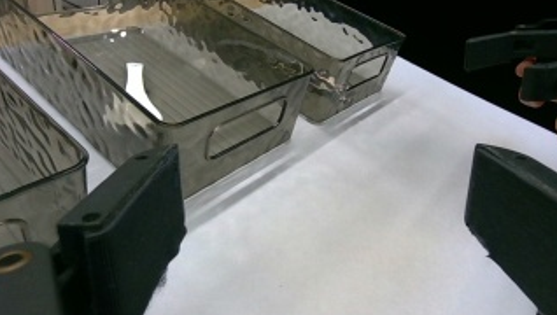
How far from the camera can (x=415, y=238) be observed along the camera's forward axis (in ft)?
1.001

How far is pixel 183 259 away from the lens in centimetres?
24.8

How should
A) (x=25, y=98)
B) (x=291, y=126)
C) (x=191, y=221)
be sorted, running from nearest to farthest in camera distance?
(x=25, y=98)
(x=191, y=221)
(x=291, y=126)

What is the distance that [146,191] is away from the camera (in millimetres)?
73

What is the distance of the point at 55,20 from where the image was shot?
0.394 metres

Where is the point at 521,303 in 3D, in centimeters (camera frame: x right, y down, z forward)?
(18.1, 10.9, 27.8)

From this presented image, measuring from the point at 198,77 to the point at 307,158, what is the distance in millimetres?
153

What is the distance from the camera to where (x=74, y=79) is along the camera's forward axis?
0.912 ft

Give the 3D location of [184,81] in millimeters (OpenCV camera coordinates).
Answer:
(-98, -80, 399)

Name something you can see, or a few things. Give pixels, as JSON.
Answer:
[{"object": "white spoon", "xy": [135, 86]}]

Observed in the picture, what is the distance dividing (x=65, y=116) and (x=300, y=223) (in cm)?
20.9

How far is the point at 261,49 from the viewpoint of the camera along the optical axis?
0.351 m

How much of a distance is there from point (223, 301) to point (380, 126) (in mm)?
269

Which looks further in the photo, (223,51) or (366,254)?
(223,51)

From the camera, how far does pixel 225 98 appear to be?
1.277 feet

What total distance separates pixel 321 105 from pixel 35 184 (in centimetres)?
26.5

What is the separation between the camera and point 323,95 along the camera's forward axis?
0.373 metres

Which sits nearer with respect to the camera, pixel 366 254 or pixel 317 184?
pixel 366 254
